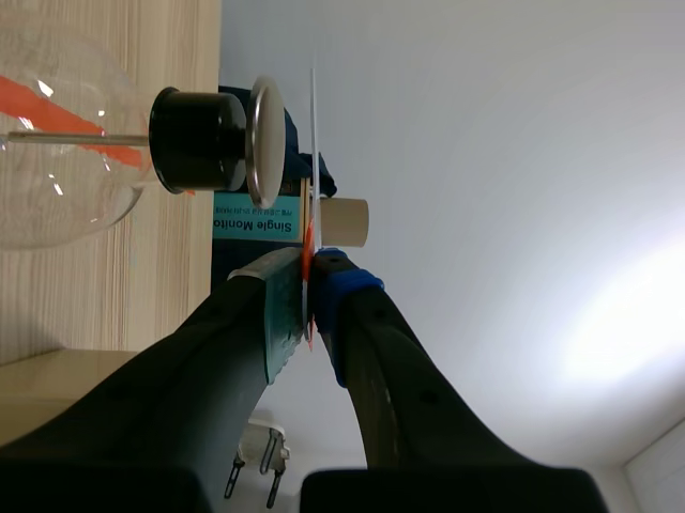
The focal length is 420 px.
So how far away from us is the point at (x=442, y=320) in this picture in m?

Somewhere near 1.45 m.

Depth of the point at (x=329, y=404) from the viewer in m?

1.92 m.

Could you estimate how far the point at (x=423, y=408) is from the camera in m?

I'd say 0.06 m.

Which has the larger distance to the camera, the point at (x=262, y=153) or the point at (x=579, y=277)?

Farther: the point at (x=579, y=277)

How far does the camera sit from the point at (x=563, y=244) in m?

Maybe 1.17 m.

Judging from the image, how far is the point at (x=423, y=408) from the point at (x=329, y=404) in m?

Roughly 1.98 m in a straight line.

